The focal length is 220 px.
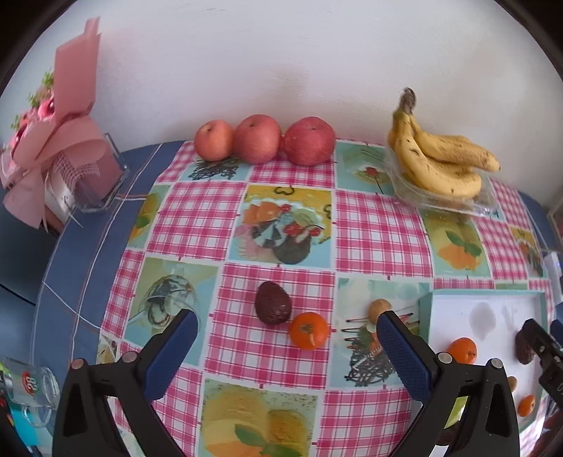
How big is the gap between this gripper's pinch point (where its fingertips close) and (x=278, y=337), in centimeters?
8.8

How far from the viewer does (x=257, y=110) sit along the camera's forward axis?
0.32 metres

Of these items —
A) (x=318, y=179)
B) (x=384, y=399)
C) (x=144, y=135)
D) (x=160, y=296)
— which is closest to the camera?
(x=384, y=399)

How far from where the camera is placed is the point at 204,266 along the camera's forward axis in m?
0.24

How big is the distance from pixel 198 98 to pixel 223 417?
18.49 inches

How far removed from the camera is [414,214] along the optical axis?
0.26 m

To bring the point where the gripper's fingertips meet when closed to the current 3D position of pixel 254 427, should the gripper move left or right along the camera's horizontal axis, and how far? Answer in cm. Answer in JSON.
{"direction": "left", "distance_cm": 3.0}

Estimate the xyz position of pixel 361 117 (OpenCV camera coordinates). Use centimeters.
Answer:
(12.9, -22.0, 30.2)

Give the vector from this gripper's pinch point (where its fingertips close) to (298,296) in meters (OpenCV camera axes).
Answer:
(0.014, 0.015, 0.087)

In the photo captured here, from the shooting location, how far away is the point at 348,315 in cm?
20.6

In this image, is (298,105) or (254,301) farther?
(298,105)

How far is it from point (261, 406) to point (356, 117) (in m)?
0.42

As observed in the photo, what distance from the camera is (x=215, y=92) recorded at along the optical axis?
29.0 cm

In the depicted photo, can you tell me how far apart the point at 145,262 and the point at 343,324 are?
25.4 cm

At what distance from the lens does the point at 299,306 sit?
21.3 cm

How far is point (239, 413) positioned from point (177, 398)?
0.07m

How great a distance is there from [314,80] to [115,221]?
0.40m

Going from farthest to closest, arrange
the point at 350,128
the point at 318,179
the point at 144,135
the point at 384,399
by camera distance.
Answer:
the point at 144,135 → the point at 350,128 → the point at 318,179 → the point at 384,399

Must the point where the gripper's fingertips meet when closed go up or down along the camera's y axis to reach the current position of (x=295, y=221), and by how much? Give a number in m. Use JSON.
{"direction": "up", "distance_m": 0.065}

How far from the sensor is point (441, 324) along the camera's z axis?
0.18 meters

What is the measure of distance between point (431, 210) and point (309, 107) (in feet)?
0.83

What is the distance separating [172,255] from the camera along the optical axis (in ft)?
0.81

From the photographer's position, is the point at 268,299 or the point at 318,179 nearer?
the point at 268,299

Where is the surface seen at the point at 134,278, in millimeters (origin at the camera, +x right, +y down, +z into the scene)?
(-199, 41, 235)

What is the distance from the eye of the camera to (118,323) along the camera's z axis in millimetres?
205

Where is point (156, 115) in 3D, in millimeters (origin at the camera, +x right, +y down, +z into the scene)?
(-263, -271, 321)

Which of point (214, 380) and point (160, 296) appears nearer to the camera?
point (214, 380)
